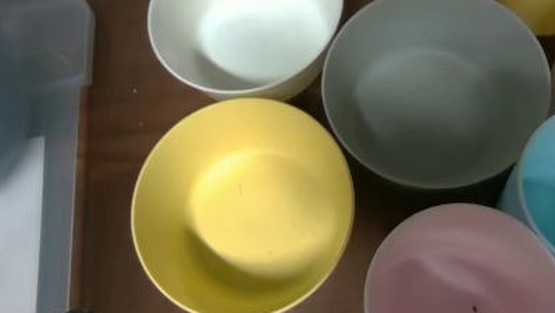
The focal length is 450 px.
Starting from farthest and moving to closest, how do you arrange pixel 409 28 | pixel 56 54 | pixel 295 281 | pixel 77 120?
pixel 77 120
pixel 56 54
pixel 409 28
pixel 295 281

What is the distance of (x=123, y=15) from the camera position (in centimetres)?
35.2

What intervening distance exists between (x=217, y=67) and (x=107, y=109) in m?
0.083

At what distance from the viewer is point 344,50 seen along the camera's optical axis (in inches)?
10.35

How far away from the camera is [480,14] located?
0.835 feet

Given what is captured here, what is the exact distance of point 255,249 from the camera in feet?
0.883

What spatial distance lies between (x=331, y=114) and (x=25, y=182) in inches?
8.37

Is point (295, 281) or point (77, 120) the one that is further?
point (77, 120)

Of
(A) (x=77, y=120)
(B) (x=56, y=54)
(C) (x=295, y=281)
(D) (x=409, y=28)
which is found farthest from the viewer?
(A) (x=77, y=120)

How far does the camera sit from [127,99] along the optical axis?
326mm

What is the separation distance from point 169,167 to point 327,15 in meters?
0.142

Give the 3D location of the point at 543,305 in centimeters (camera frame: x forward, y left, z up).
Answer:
(16.9, -10.7, -6.0)

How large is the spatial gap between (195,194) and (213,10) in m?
0.131

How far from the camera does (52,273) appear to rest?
0.947ft

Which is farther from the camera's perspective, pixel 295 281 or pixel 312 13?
pixel 312 13

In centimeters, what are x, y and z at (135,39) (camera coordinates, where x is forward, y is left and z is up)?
(34.2, 10.2, 8.4)

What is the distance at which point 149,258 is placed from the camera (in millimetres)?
236

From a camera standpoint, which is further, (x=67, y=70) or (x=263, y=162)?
(x=67, y=70)

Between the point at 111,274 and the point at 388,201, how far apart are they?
0.177 metres

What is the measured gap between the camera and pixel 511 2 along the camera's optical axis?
26.5 cm

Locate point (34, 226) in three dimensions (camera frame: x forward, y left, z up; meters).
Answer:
(0.301, 0.157, -0.046)

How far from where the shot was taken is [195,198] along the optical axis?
0.281 meters

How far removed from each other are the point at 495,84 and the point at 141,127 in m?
0.231
